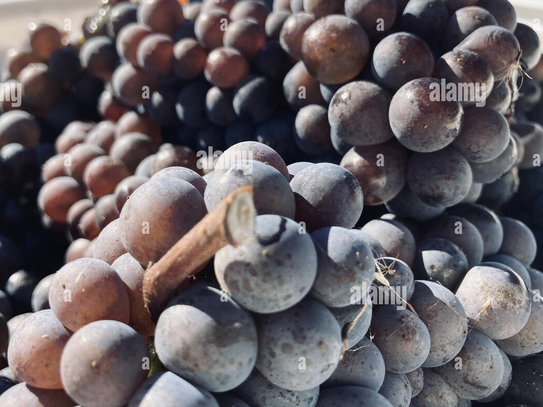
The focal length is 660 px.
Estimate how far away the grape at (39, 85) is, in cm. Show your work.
Endpoints: (39, 62), (39, 114)
Actual span ≈ 1.9 cm
Span in pixels = 114 - 62 = 52 px
Depth = focal length × actual span / span in pixels = 660 × 1.9 / 52 = 24.1 cm
